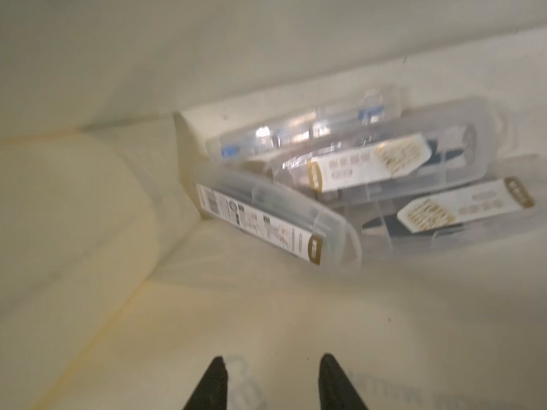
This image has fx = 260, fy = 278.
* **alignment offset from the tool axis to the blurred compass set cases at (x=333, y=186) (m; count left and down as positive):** (-0.04, -0.03)
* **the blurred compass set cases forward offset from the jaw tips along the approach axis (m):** 0.10
